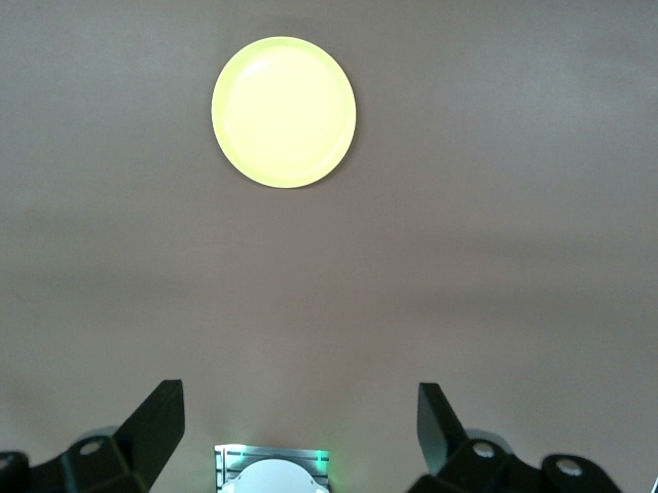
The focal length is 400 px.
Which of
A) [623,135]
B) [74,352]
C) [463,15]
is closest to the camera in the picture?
[463,15]

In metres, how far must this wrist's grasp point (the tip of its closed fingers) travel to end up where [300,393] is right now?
0.514

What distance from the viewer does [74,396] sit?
2.136 ft

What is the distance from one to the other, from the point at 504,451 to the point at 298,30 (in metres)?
0.518

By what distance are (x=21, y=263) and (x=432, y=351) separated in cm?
63.5

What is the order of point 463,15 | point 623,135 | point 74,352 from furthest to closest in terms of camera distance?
point 74,352
point 623,135
point 463,15

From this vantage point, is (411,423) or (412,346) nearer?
(412,346)

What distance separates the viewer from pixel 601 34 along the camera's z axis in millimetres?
494

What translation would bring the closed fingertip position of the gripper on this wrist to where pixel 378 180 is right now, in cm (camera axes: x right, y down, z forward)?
(7.6, -15.3, 38.4)

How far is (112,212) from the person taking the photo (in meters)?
0.563

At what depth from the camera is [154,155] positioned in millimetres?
541

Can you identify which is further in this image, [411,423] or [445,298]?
[411,423]

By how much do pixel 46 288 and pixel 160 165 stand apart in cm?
26.7

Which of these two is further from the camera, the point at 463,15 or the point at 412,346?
the point at 412,346

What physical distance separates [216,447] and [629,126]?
0.794 metres

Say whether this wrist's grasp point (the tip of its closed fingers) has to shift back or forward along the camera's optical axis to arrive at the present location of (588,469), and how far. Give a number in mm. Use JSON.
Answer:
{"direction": "back", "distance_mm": 70}

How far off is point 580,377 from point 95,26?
0.860 metres

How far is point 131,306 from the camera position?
60.4 cm

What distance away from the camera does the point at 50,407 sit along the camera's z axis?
0.656m

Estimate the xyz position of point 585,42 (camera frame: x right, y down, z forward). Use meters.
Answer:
(0.320, -0.259, 0.496)

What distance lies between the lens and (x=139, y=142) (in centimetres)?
53.6

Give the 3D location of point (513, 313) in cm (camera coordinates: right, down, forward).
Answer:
(27.6, 10.0, 60.1)

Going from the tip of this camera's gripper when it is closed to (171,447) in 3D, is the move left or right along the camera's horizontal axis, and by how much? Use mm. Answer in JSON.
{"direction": "left", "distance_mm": 46}

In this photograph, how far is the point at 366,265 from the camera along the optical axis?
0.582 m

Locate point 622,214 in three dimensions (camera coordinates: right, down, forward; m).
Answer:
(0.411, -0.048, 0.557)

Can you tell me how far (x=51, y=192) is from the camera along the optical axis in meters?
0.556

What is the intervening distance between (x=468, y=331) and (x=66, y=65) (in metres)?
0.670
